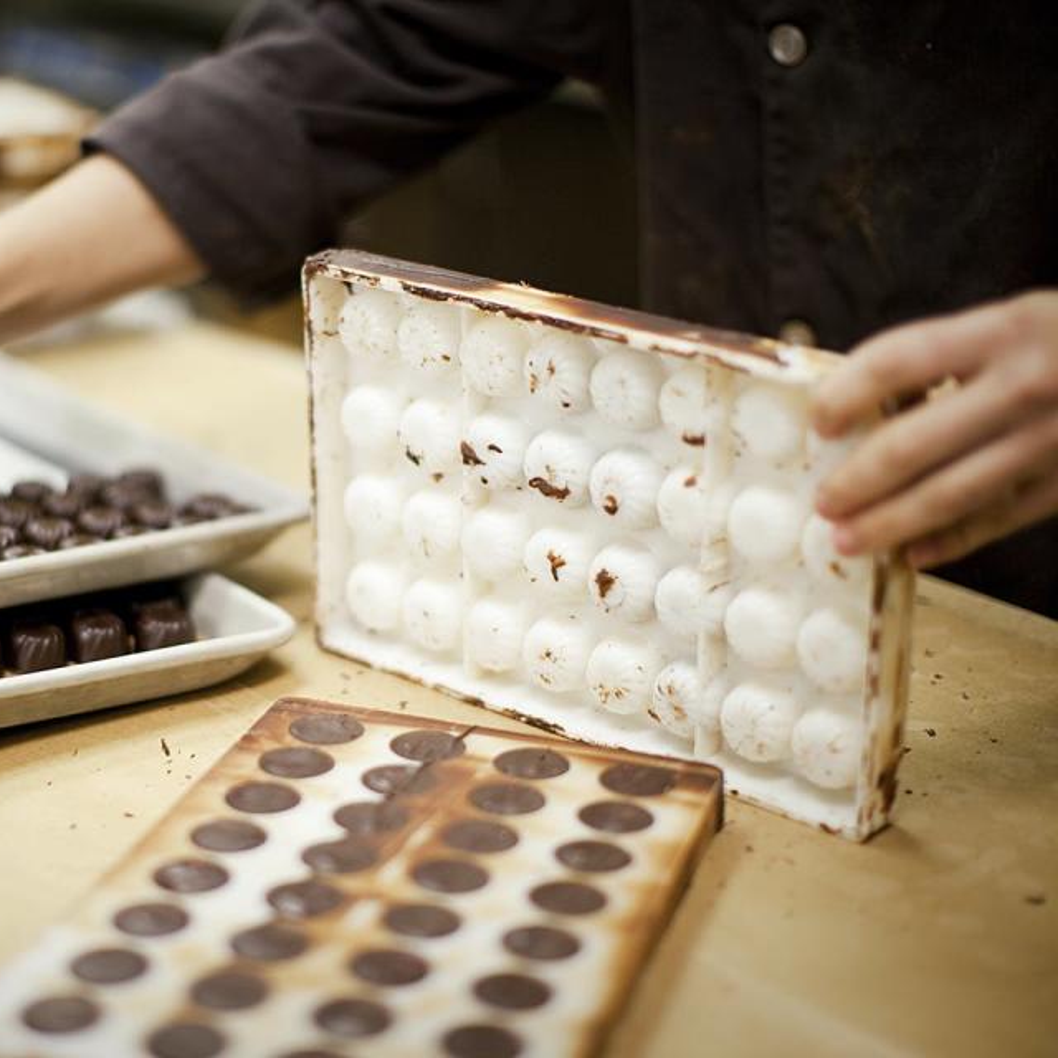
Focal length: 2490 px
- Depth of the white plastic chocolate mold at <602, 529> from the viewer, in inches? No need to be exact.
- 41 in
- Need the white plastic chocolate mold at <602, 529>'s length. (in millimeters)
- 293 mm
